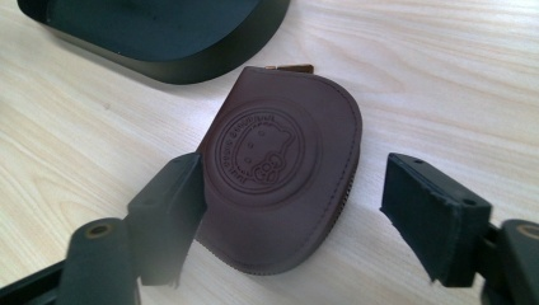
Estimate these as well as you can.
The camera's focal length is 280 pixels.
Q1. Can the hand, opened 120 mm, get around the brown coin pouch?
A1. Yes

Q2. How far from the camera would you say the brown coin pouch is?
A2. Around 142 mm

